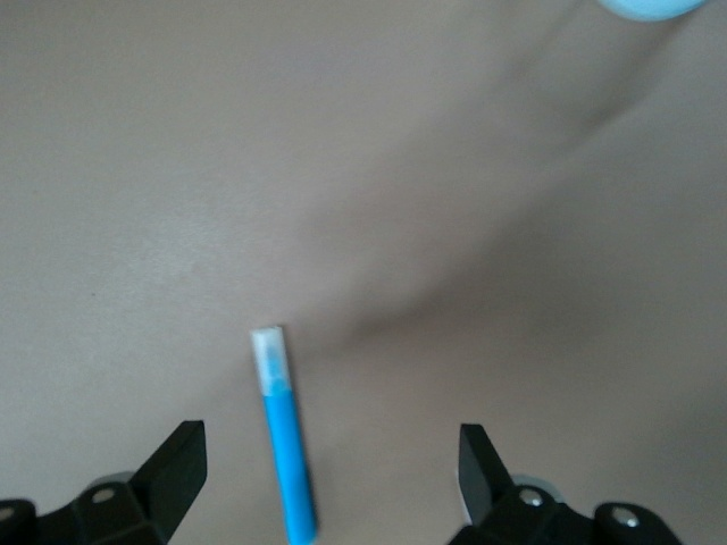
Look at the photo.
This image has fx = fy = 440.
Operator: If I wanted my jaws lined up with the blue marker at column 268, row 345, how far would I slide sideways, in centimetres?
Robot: left by 4.1 centimetres
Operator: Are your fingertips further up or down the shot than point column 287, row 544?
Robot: up
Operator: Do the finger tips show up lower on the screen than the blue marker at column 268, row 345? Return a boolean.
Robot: true
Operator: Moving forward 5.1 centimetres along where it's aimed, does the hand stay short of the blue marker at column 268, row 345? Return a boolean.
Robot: true
